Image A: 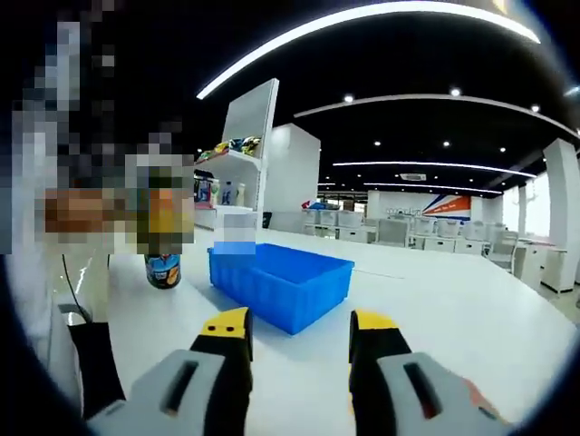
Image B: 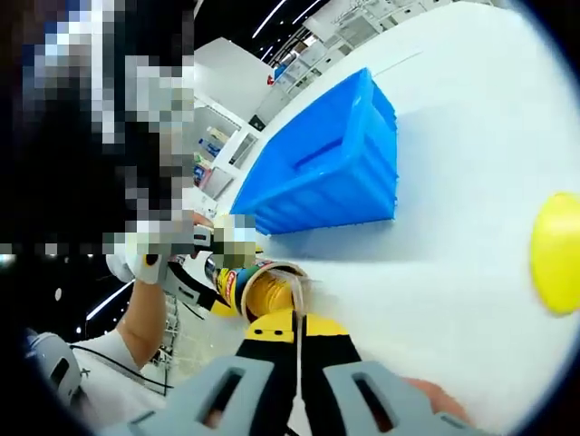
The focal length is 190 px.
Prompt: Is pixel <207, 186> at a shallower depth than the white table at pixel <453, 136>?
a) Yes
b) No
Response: b

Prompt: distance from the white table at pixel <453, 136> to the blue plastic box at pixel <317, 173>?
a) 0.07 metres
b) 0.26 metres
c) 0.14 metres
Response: c

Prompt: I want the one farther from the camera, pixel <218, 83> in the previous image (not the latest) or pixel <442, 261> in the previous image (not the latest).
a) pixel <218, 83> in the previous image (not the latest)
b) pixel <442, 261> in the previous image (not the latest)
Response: a

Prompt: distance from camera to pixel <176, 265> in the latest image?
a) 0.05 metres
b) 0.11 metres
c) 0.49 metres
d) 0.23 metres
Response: d

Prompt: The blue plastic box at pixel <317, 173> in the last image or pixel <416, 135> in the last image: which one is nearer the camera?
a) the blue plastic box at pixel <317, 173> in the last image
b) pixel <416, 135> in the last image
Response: a

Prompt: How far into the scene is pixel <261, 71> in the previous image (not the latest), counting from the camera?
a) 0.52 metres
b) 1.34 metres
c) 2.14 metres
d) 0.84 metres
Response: c

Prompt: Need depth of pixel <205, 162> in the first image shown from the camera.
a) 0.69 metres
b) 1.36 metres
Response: b

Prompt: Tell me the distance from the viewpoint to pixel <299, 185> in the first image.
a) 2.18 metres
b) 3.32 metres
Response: b

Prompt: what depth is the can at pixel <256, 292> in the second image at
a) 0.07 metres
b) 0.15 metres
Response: b

